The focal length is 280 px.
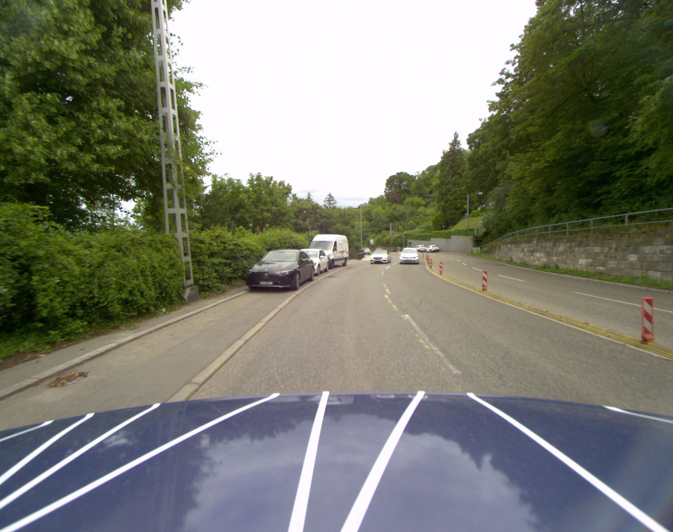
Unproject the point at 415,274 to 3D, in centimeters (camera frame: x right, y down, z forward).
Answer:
(457, 47, 1685)

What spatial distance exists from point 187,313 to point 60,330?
272cm

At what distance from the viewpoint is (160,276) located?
6383mm

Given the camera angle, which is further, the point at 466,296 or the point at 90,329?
the point at 466,296

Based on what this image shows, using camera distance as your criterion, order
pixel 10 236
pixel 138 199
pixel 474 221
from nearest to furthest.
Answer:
1. pixel 10 236
2. pixel 138 199
3. pixel 474 221

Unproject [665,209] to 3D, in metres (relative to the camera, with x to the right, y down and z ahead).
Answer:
(13.60, -2.37, 12.12)

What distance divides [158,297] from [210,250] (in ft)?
8.85

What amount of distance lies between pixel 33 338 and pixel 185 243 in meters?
3.75

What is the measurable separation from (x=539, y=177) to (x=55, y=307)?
21.9m

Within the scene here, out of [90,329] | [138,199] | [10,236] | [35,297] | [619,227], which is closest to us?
[10,236]

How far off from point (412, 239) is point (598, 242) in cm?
6552

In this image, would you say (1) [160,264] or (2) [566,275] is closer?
(1) [160,264]

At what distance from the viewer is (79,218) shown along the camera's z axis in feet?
26.1

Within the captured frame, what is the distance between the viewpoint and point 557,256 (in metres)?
16.8

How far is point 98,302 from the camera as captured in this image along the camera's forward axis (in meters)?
4.81

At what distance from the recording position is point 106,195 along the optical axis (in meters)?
9.36

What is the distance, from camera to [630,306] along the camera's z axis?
326 inches

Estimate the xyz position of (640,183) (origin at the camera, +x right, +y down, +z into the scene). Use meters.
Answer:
(13.57, -3.73, 12.98)

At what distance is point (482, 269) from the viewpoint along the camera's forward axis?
20989mm

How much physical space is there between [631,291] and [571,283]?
2.36 m

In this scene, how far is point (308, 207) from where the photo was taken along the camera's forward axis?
4609cm

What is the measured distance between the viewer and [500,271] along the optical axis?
19239 millimetres

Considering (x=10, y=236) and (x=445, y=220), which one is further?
(x=445, y=220)
